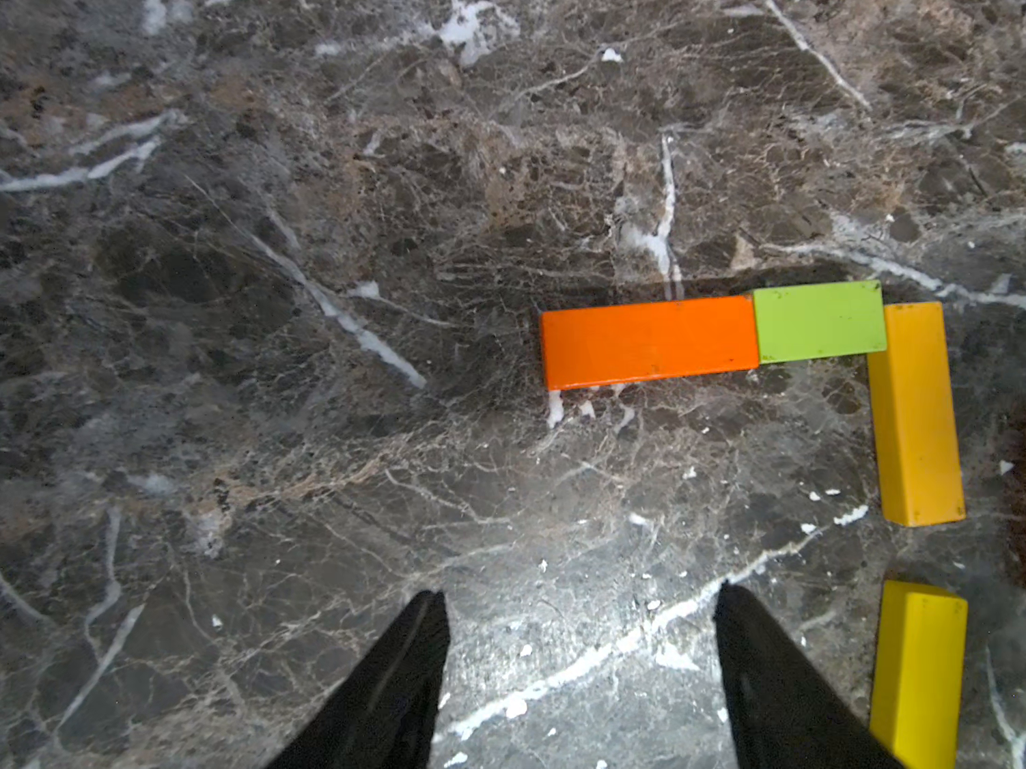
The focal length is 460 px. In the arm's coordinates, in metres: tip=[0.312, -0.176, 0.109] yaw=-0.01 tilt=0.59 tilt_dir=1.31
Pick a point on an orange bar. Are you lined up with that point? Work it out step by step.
Orange bar: pixel (652, 340)
Where the gripper would land: (537, 504)
Gap right in the picture ≈ 0.044 m
Gap up in the picture ≈ 0.061 m
Picture right, in the arm's axes = (cos(yaw), sin(yaw)) = (cos(-0.01), sin(-0.01)) = (1.000, -0.010)
Picture up, in the arm's axes = (-sin(yaw), cos(yaw)) = (0.010, 1.000)
Move = gap right · picture right + gap up · picture up = 0.044 · (1.000, -0.010) + 0.061 · (0.010, 1.000) = (0.045, 0.061) m
New position = tip + move = (0.312, -0.176) + (0.045, 0.061) = (0.357, -0.115) m
Length of the move = √(0.045² + 0.061²) = 0.076 m
Lined up (within 0.02 m)? 0.076 ≥ 0.02, so no
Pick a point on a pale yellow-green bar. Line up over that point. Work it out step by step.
Pale yellow-green bar: pixel (925, 613)
Where the gripper would land: (537, 504)
Gap right in the picture ≈ 0.163 m
Gap up in the picture ≈ -0.046 m
Picture right, in the arm's axes = (cos(yaw), sin(yaw)) = (cos(-0.01), sin(-0.01)) = (1.000, -0.010)
Picture up, in the arm's axes = (-sin(yaw), cos(yaw)) = (0.010, 1.000)
Move = gap right · picture right + gap up · picture up = 0.163 · (1.000, -0.010) + (-0.046) · (0.010, 1.000) = (0.163, -0.048) m
New position = tip + move = (0.312, -0.176) + (0.163, -0.048) = (0.475, -0.224) m
Length of the move = √(0.163² + (-0.048)²) = 0.170 m
Lined up already (within 0.02 m)? 0.170 ≥ 0.02, so no
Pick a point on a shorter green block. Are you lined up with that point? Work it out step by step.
Shorter green block: pixel (820, 320)
Where the gripper would land: (537, 504)
Gap right in the picture ≈ 0.119 m
Gap up in the picture ≈ 0.070 m
Picture right, in the arm's axes = (cos(yaw), sin(yaw)) = (cos(-0.01), sin(-0.01)) = (1.000, -0.010)
Picture up, in the arm's axes = (-sin(yaw), cos(yaw)) = (0.010, 1.000)
Move = gap right · picture right + gap up · picture up = 0.119 · (1.000, -0.010) + 0.070 · (0.010, 1.000) = (0.120, 0.069) m
New position = tip + move = (0.312, -0.176) + (0.120, 0.069) = (0.432, -0.107) m
Length of the move = √(0.120² + 0.069²) = 0.138 m
Lined up (within 0.02 m)? 0.138 ≥ 0.02, so no
